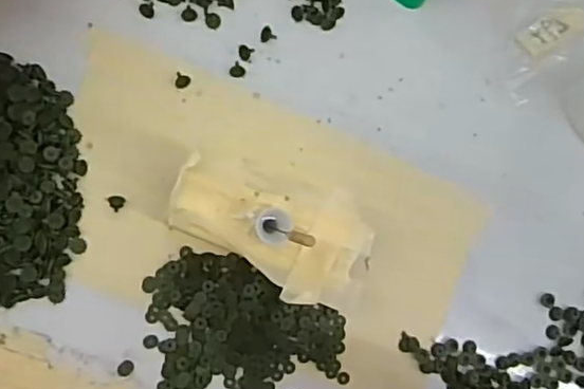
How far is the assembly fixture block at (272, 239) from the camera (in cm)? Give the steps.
Edges: (167, 207), (369, 262)
Real size ≈ 9.1 cm
Size in pixels = √((369 - 167)² + (262 - 207)²) = 209 px
Focal length ≈ 630 px
Distance from the camera = focal length × real size / size in pixels = 630 × 9.1 / 209 = 27.4 cm
